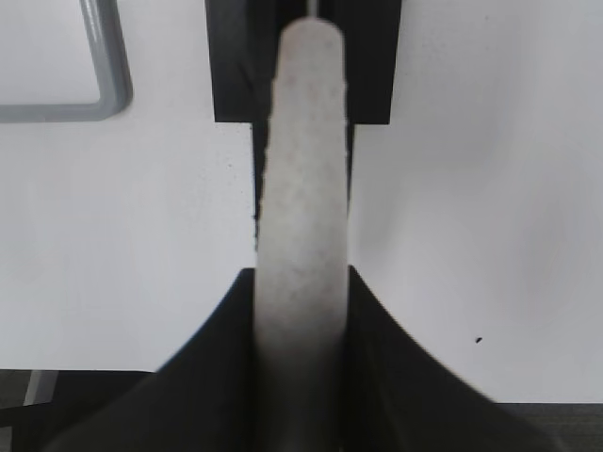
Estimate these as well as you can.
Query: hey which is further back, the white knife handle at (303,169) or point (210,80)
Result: point (210,80)
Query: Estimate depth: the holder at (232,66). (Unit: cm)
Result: 19.7 cm
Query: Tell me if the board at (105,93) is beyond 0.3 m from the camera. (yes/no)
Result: no
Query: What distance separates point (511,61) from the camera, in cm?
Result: 19.9 cm
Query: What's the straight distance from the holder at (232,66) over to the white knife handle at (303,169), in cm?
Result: 11.2 cm
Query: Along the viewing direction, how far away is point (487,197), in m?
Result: 0.231 m
